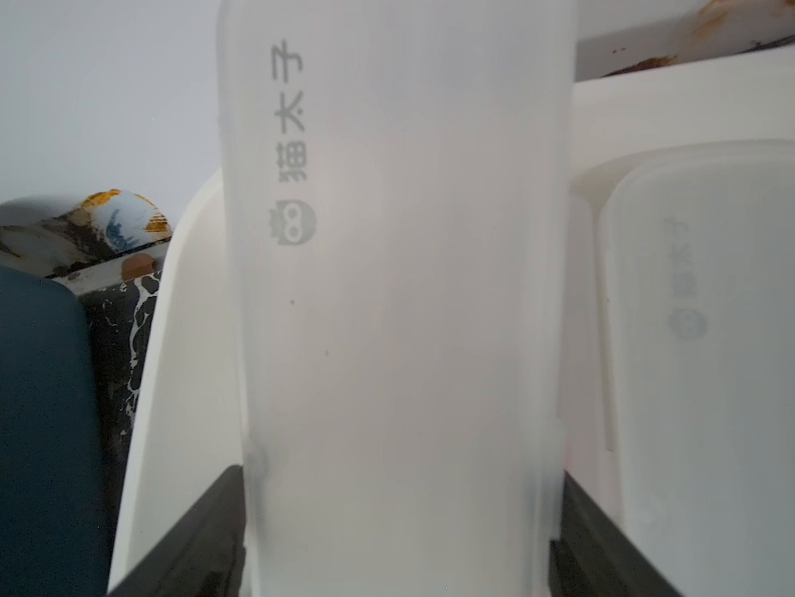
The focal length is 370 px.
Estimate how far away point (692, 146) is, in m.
0.124
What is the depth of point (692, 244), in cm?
11.9
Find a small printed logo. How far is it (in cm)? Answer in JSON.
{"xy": [294, 222], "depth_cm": 8.9}
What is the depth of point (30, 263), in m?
0.291
